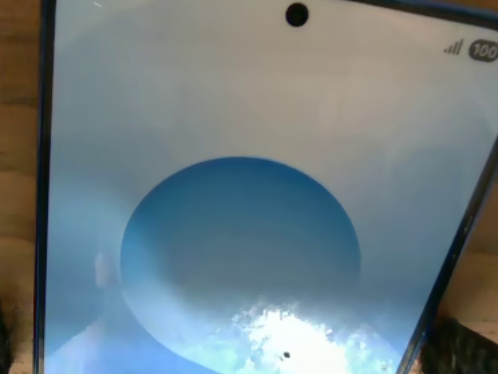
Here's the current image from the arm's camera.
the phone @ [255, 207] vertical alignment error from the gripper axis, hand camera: up 0.034m
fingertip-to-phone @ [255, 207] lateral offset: right 0.008m
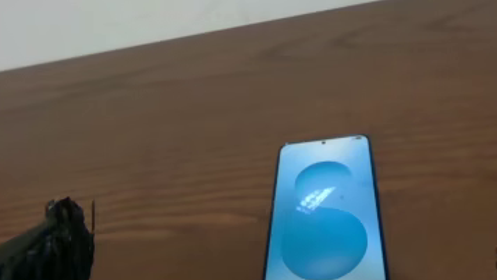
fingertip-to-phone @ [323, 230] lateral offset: right 0.017m
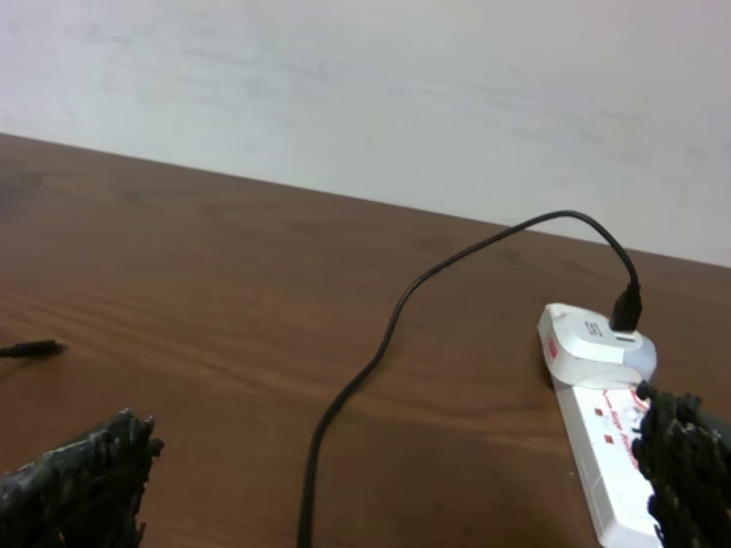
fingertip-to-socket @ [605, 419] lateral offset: right 0.137m
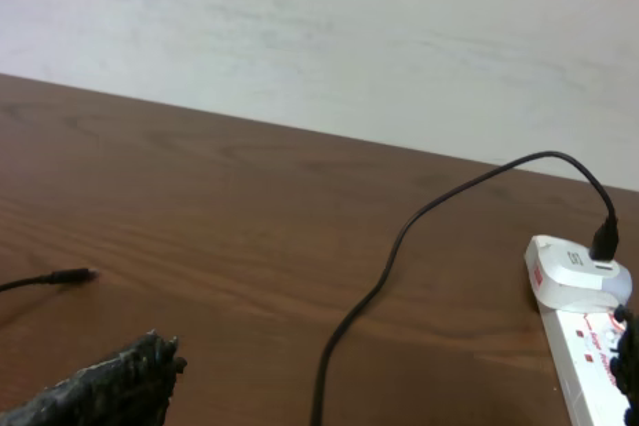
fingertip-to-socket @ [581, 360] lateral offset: right 0.127m
